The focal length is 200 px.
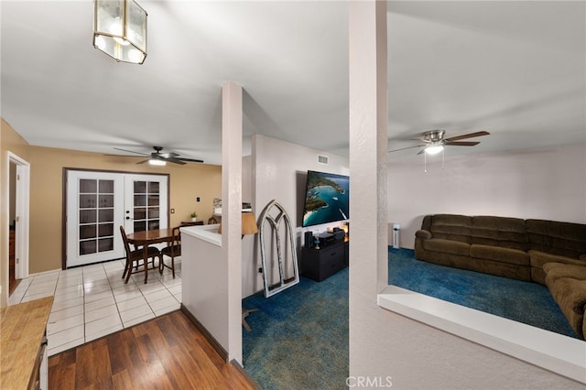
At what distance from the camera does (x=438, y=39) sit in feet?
4.04

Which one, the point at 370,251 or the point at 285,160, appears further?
the point at 285,160

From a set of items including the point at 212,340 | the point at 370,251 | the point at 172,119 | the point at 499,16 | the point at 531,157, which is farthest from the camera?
the point at 531,157

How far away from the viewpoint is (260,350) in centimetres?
194

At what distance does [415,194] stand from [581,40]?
4318mm

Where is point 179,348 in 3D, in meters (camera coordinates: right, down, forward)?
(-1.07, 1.44, 1.91)

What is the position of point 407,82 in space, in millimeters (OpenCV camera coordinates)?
(965, -942, 1708)

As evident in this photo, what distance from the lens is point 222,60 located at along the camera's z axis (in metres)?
1.43

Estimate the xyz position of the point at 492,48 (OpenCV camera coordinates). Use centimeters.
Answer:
(129, -94, 131)

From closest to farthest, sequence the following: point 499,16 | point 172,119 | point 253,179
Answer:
point 499,16, point 172,119, point 253,179

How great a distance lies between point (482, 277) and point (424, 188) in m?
2.25

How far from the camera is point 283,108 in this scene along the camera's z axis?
218 centimetres

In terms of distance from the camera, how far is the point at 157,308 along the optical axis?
2602 millimetres

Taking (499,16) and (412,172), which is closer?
(499,16)

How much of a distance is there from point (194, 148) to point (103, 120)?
1.58 metres

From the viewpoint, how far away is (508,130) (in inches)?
112

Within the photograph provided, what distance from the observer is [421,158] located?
4934 millimetres

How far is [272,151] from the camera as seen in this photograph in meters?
3.22

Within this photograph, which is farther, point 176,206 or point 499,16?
point 176,206

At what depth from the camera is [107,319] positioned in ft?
7.71

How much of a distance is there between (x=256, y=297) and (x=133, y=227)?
3.63m

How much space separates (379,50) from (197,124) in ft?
8.13

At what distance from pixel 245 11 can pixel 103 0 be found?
0.59 meters
